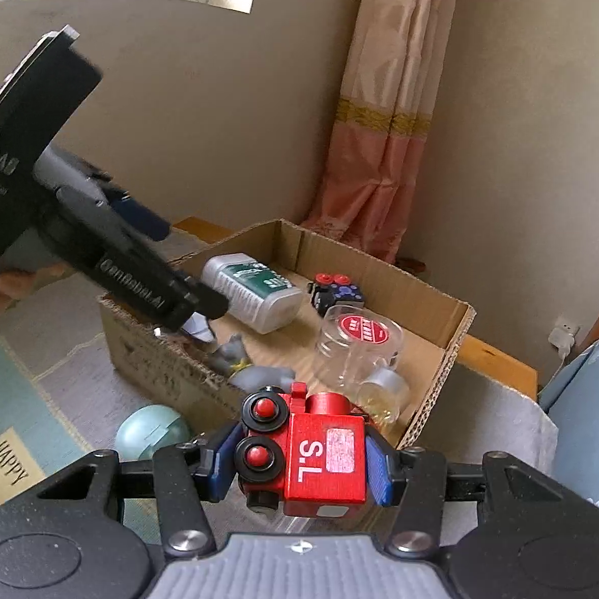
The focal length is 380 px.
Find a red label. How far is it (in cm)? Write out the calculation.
Pixel: (366, 330)
Endpoints: (339, 321), (388, 338)
Size in the image = sqrt((388 - 339)**2 + (338 - 321)**2) = 52 px
Actual size ~ 4.5 cm
Distance = focal length * actual size / size in the image = 380 * 4.5 / 52 = 32.9 cm
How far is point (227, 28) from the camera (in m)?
0.446
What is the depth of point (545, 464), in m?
0.327
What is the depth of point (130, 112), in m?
0.413
